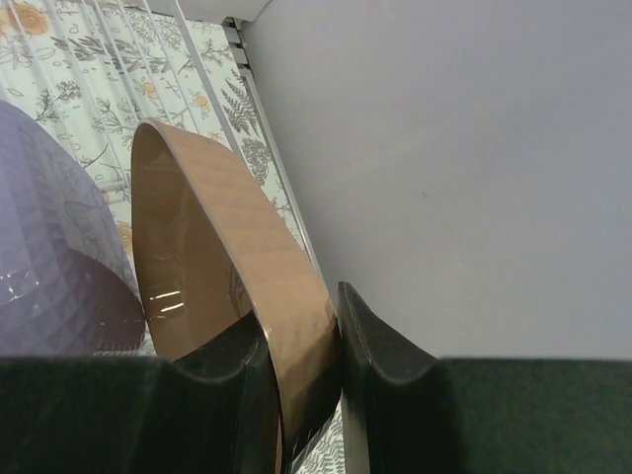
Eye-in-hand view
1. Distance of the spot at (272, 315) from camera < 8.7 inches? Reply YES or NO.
YES
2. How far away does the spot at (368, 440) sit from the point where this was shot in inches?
2.4
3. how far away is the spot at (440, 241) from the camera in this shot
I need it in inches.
16.1
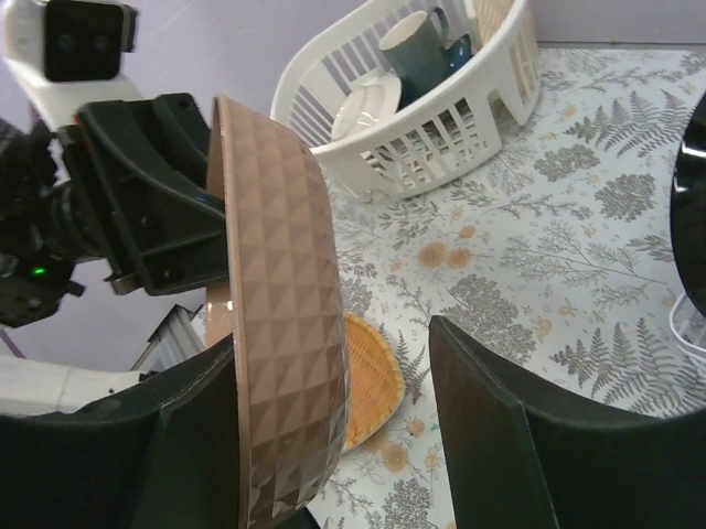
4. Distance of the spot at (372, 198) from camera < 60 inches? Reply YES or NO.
YES
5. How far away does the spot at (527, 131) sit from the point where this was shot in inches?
23.2
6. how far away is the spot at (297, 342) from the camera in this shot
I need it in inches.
4.2
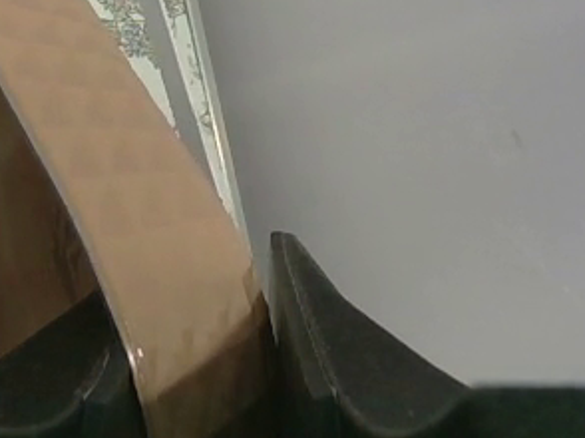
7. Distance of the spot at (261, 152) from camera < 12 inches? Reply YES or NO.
NO
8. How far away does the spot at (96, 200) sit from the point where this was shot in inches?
3.9
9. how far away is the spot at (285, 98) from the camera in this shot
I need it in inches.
18.1
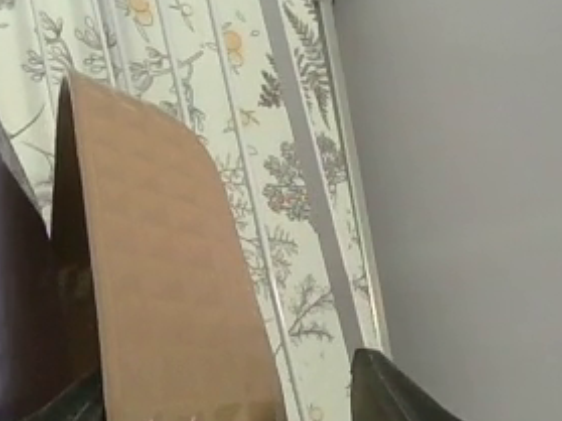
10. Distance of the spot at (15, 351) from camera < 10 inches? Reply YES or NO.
YES
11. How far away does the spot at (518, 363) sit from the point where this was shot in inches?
17.3
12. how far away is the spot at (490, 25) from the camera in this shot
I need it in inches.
18.0
